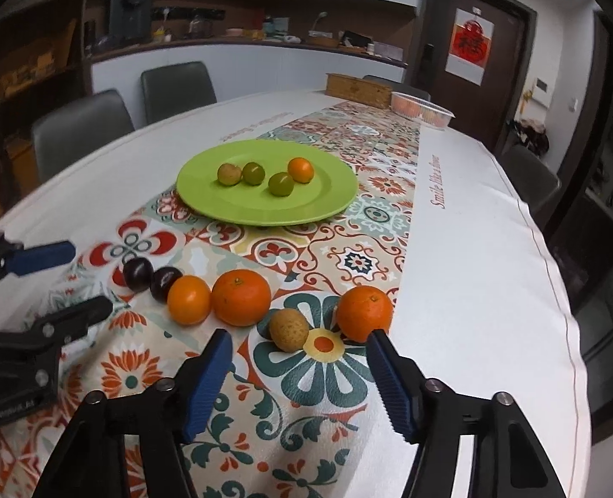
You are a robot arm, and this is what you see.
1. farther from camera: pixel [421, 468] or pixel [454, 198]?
It would be pixel [454, 198].
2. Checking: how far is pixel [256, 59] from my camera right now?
Maybe 134.9 cm.
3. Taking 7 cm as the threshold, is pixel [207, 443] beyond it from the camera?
Yes.
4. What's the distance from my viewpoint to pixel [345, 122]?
About 60.4 cm from the camera.
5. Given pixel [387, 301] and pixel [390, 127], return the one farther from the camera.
I think pixel [390, 127].
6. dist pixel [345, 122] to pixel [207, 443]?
Somewhere around 67.2 cm.
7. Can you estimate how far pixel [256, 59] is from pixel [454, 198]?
They're about 159.6 cm apart.
